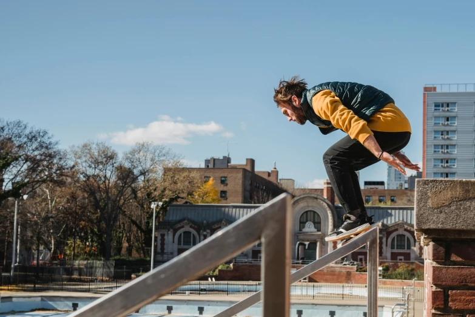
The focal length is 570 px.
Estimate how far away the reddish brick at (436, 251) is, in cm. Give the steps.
Endpoints: (425, 251), (445, 251)
Physical size ≈ 12.8 cm
Apparent size = 445 − 425 = 20 px
Depth = focal length × physical size / apparent size = 570 × 12.8 / 20 = 364.8 cm
